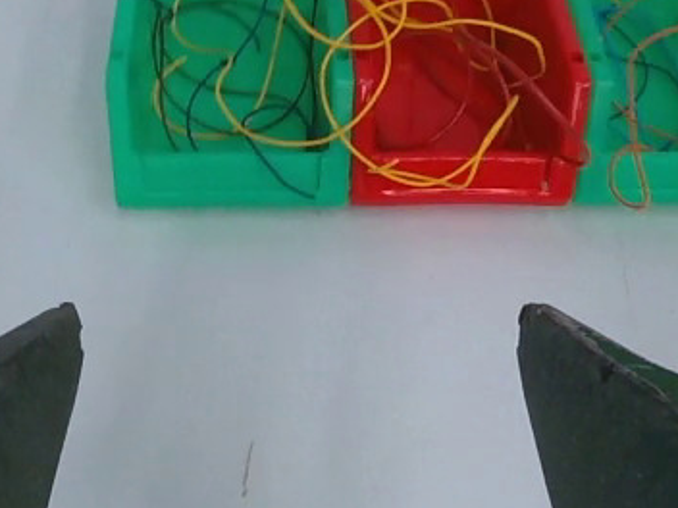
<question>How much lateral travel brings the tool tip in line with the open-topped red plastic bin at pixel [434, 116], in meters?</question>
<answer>Best guess: 0.08 m to the right.</answer>
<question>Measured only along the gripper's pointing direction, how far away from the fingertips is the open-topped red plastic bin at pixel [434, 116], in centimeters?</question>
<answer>Roughly 27 cm ahead of the tips.</answer>
